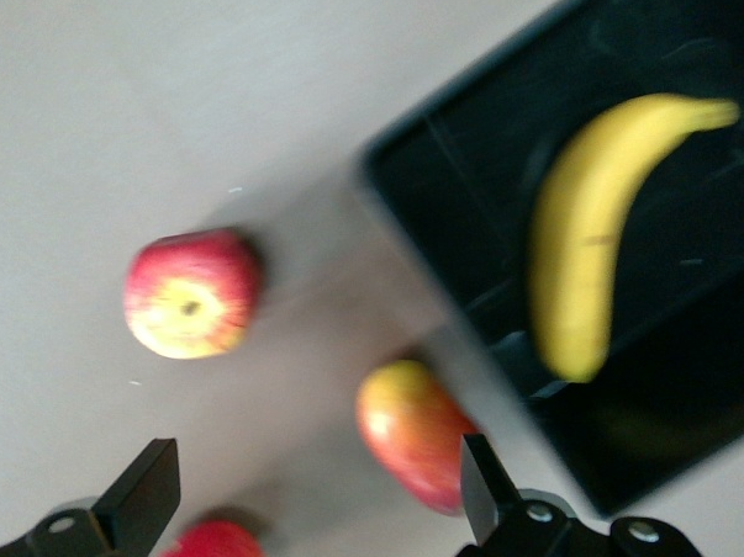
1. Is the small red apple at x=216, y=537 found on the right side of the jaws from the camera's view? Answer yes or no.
no
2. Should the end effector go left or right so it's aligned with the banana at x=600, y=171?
right
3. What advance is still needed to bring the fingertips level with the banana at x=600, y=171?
about 11.0 cm
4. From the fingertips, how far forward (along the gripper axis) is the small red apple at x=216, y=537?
about 14.1 cm
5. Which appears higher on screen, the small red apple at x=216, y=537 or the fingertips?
the fingertips
